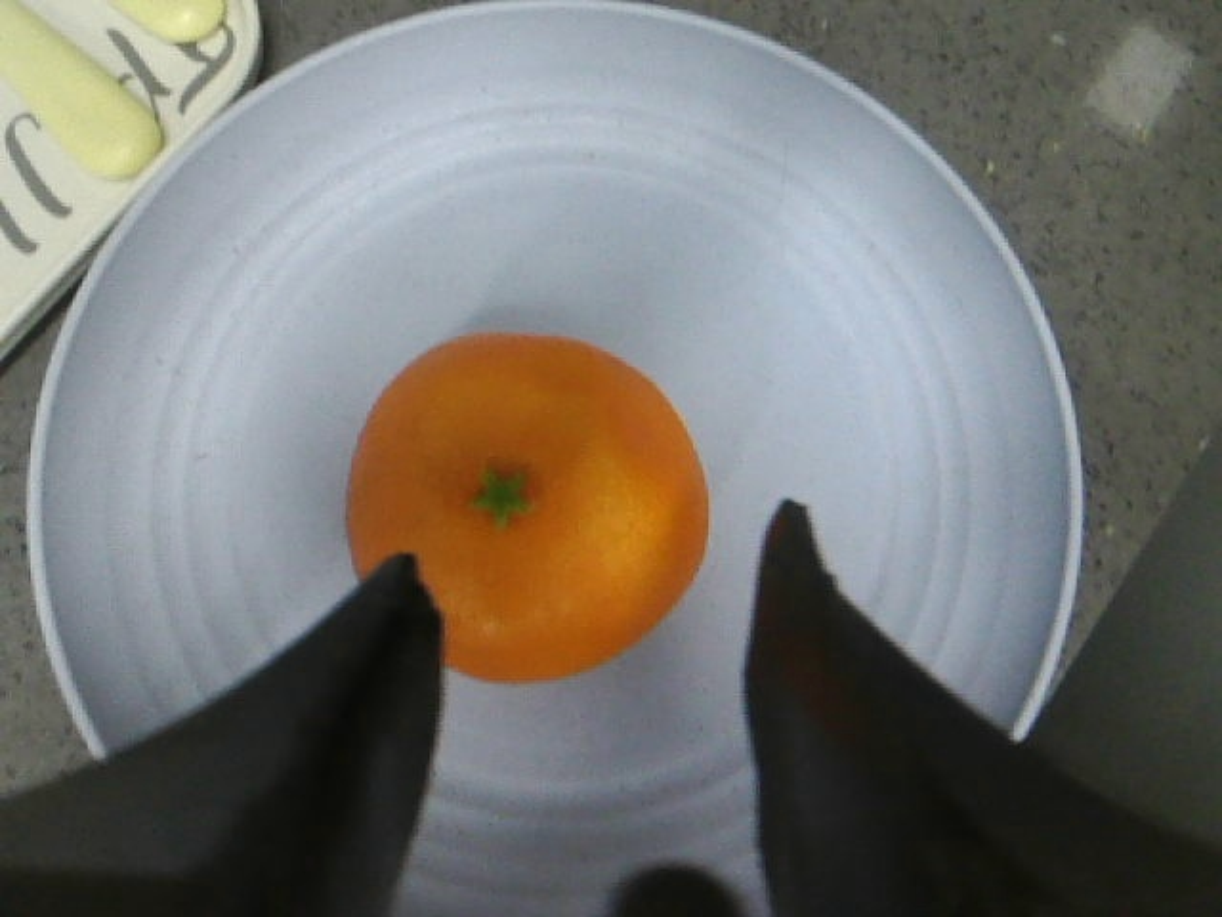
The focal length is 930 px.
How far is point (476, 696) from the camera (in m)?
0.219
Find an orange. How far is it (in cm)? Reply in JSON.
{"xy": [524, 463], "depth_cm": 16.7}
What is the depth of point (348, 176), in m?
0.231
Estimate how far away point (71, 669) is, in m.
0.188
